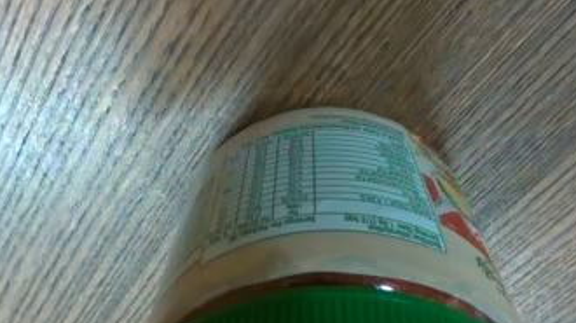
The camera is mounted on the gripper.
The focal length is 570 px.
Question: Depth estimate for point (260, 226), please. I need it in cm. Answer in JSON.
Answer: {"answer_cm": 9.1}

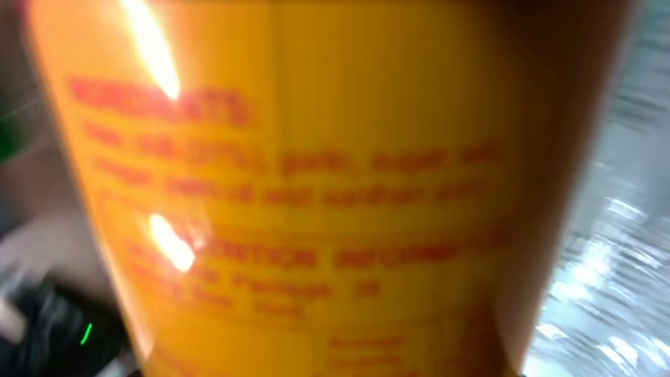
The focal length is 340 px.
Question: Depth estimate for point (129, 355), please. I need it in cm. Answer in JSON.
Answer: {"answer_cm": 41.2}

